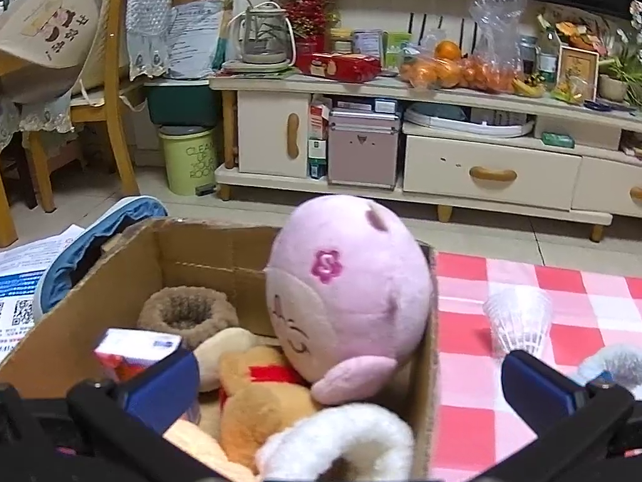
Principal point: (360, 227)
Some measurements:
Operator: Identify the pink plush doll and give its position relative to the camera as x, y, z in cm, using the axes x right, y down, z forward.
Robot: -0.3, 1.3, 20.7
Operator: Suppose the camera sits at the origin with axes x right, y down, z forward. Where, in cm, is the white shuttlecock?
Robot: 12.2, 5.1, 32.6
